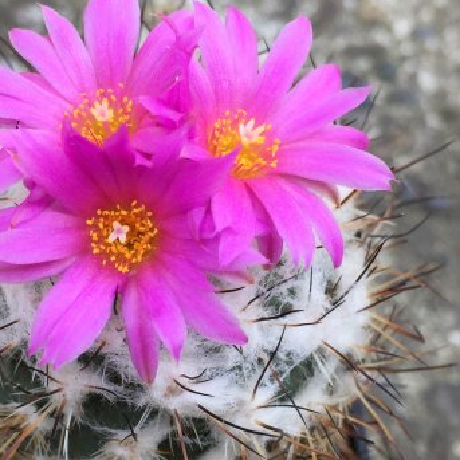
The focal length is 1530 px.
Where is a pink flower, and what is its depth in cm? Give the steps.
Position in the image: (111, 244)
Edges: (15, 153), (240, 343)
Size in pixels = √((240 − 15)² + (343 − 153)²) = 294 px
Physical size ≈ 3.2 cm
Depth = focal length × physical size / size in pixels = 1530 × 3.2 / 294 = 16.7 cm
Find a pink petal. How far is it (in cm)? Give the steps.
Position in the image: (334, 165)
Edges: (276, 156), (394, 176)
Size in pixels = √((394 − 276)² + (176 − 156)²) = 120 px
Physical size ≈ 1.4 cm
Depth = focal length × physical size / size in pixels = 1530 × 1.4 / 120 = 17.9 cm
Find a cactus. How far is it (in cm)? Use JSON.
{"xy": [132, 401], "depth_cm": 17.7}
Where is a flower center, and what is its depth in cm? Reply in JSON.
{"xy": [246, 144], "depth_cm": 17.2}
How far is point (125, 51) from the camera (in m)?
0.177
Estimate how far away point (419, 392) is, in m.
0.257
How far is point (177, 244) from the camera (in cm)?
16.6
